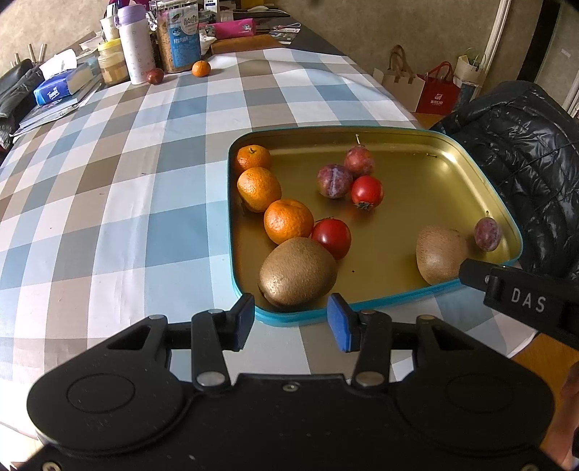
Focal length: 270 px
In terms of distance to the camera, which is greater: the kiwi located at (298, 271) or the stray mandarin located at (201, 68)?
The stray mandarin
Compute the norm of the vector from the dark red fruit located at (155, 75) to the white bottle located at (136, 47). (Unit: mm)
Approximately 88 mm
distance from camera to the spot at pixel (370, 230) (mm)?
Approximately 263 mm
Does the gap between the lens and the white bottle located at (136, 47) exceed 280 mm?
Yep
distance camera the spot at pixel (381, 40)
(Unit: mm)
Approximately 1447 mm
